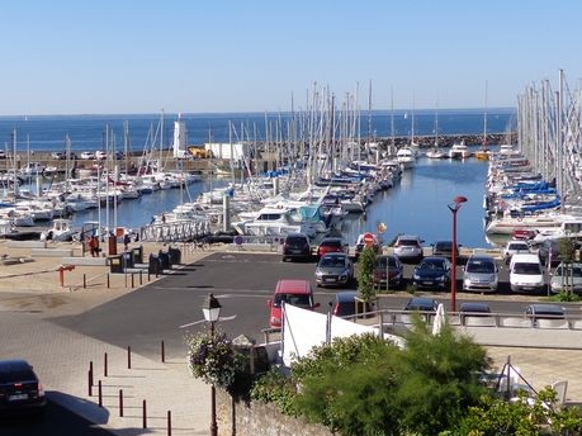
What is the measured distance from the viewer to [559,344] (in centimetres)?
2402

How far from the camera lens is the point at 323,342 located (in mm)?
18998

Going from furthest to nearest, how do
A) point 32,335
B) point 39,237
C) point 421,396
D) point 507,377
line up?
1. point 39,237
2. point 32,335
3. point 507,377
4. point 421,396

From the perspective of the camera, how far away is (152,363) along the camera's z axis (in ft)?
83.2

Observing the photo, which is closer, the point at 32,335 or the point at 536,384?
the point at 536,384

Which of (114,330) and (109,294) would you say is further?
(109,294)

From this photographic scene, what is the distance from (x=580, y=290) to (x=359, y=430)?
20.7 metres

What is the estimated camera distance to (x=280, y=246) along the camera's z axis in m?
47.2

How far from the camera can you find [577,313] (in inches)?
1148

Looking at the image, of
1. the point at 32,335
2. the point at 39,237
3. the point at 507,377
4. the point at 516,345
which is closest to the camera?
the point at 507,377

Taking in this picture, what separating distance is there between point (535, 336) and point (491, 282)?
11.2 metres

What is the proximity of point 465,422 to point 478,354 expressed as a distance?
1342mm

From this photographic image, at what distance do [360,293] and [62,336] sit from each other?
31.6 feet

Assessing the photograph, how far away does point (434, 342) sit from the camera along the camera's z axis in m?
15.1

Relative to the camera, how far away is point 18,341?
28231 mm

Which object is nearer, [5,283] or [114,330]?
[114,330]

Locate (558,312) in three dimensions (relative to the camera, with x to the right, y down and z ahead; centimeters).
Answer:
(714, 253, 2556)

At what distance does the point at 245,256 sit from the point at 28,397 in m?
25.2

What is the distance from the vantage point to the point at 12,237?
224ft

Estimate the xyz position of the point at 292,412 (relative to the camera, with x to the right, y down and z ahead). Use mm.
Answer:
(17, 3528, 16876)

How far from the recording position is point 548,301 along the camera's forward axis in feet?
107

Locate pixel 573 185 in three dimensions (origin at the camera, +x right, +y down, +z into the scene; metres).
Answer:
(24.23, -2.78, 82.16)

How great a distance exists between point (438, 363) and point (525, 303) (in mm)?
19230
